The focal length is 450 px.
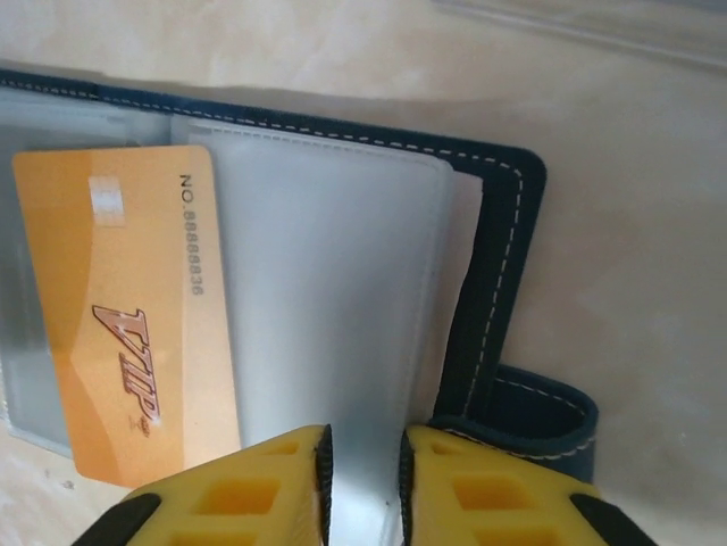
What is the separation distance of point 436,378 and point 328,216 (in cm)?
4.0

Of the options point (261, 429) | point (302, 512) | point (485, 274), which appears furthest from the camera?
point (261, 429)

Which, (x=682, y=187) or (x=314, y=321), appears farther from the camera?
(x=314, y=321)

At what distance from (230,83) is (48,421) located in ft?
0.400

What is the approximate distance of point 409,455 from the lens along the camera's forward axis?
0.252 feet

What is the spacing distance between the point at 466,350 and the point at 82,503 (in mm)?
142

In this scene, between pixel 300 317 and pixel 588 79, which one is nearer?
pixel 588 79

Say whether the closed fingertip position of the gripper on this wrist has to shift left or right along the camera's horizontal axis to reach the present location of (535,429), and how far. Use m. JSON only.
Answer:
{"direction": "right", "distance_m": 0.033}

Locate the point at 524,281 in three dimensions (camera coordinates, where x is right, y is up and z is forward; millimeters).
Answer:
(30, -1, 83)

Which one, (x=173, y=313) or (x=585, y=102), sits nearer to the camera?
(x=585, y=102)

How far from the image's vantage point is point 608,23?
0.069 meters

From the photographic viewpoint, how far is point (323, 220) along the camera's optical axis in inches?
3.57

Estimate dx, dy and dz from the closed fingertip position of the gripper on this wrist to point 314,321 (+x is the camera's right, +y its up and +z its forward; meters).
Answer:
(-0.011, 0.026, 0.003)

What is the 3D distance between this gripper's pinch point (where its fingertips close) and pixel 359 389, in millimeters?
12

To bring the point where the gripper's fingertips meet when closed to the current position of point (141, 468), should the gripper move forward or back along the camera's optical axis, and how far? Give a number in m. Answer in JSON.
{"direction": "forward", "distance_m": 0.022}

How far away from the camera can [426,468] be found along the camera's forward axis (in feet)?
0.232

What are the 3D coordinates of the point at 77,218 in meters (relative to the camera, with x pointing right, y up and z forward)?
(-0.066, 0.014, 0.103)

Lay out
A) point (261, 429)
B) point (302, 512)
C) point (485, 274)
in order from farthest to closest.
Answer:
point (261, 429) → point (485, 274) → point (302, 512)

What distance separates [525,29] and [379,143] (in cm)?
3.1

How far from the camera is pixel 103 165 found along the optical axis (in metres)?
0.097

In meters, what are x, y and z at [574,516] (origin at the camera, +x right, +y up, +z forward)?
(0.028, -0.031, 0.058)

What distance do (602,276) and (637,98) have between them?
0.030m

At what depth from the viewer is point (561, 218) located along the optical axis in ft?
0.257

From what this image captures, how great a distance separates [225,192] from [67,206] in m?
0.040

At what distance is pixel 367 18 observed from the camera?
8.2 centimetres

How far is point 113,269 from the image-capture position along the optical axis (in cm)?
10.3

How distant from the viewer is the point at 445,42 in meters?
0.078
